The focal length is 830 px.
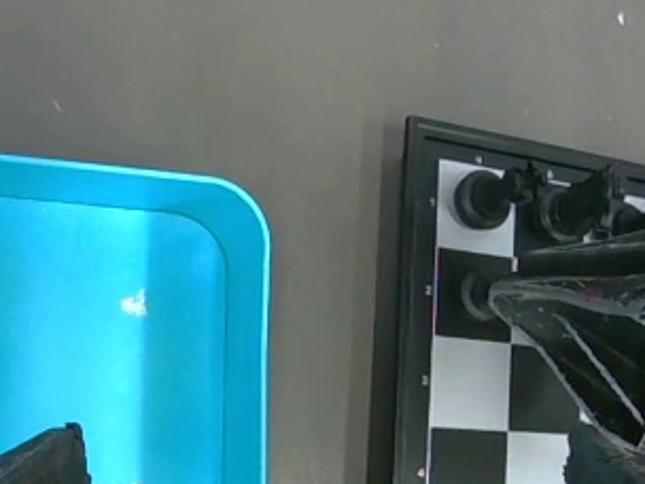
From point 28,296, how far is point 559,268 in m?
0.185

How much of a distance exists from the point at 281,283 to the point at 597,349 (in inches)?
4.80

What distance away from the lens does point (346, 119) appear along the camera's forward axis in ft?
1.146

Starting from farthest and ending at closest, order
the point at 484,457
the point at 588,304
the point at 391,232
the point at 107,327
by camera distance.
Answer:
the point at 391,232, the point at 484,457, the point at 107,327, the point at 588,304

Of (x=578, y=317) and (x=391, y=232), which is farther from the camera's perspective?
(x=391, y=232)

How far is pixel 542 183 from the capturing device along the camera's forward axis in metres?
0.350

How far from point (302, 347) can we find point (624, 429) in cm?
12.3

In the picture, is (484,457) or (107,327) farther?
(484,457)

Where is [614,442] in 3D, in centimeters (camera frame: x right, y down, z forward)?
(4.6, 3.2, 12.9)

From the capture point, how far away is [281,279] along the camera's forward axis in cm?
32.5

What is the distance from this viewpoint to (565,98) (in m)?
0.395

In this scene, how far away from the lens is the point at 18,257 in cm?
28.7

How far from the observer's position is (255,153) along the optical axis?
1.086 feet

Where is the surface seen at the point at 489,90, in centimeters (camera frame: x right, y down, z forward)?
(7.4, -6.6, 37.9)

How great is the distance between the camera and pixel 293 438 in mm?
315

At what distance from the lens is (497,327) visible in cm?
33.4

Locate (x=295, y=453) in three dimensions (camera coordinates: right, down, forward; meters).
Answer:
(-0.010, 0.082, 0.314)

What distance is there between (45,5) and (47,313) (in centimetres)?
11.3

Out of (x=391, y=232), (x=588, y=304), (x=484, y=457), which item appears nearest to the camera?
(x=588, y=304)

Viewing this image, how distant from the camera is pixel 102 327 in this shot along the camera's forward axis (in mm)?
294

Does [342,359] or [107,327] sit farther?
[342,359]

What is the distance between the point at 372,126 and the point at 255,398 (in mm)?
140

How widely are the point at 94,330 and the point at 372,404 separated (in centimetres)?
11.3
